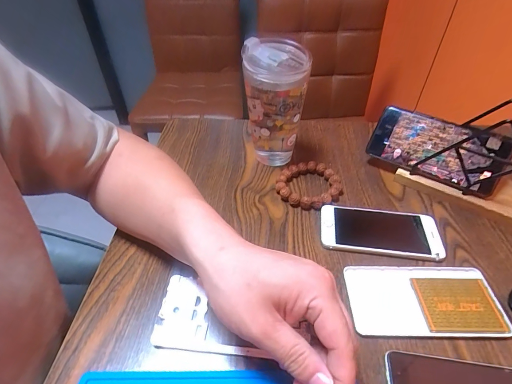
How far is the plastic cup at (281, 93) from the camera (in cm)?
43.6
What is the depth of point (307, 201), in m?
0.415
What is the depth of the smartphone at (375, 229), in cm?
37.3
